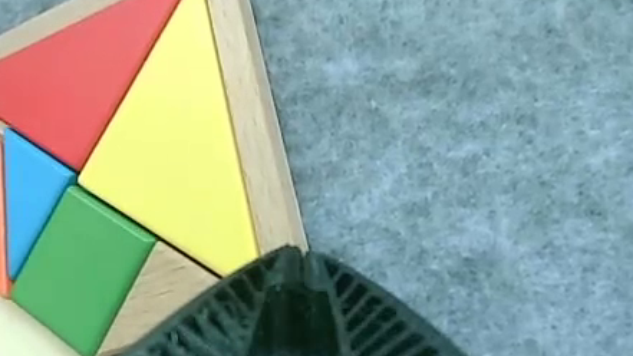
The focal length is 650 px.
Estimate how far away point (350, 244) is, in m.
0.157
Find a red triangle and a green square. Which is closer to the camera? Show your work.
Red triangle: at (58, 91), depth ≈ 19.0 cm
Green square: at (89, 253), depth ≈ 17.0 cm
Comparison: 17.0 < 19.0
Closer: green square
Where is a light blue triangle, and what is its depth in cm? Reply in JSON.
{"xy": [38, 178], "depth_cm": 18.4}
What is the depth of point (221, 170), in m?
0.164
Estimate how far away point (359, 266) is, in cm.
15.4
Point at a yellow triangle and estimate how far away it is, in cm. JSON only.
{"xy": [162, 164], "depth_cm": 17.0}
